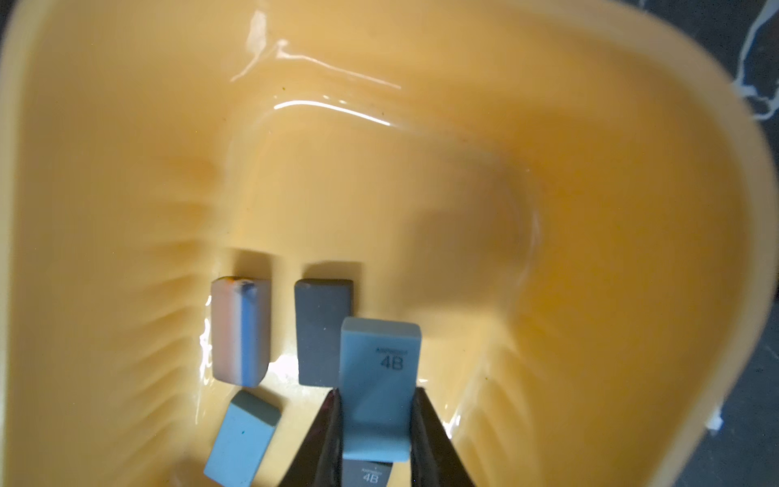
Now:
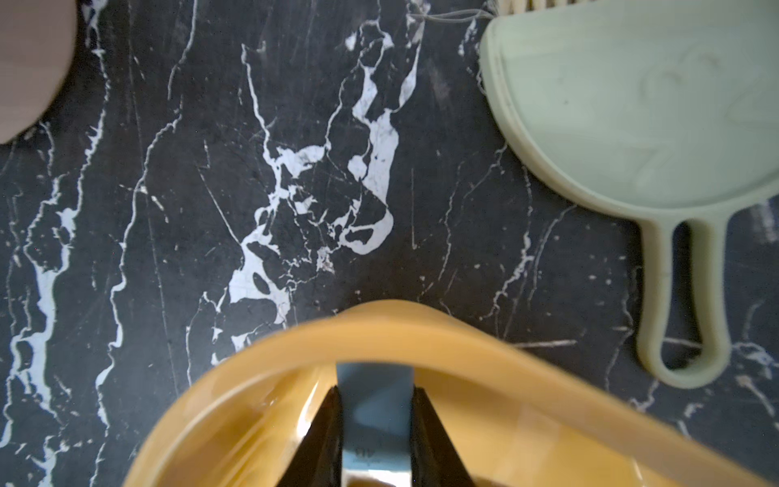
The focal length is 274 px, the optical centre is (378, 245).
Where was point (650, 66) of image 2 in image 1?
out of view
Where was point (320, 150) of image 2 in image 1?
out of view
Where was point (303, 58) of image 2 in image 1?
out of view
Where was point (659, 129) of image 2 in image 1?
out of view
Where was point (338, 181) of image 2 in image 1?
out of view
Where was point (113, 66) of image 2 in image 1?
out of view
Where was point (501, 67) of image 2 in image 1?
out of view
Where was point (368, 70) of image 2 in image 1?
out of view
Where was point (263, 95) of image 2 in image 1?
out of view
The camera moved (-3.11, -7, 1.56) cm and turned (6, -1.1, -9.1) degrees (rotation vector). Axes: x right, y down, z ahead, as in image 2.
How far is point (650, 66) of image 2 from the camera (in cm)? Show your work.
In image 1: out of view, so can't triangulate
Estimated depth ≈ 8.5 cm
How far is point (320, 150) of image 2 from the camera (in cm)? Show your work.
In image 1: out of view, so can't triangulate
Estimated depth ≈ 10.6 cm
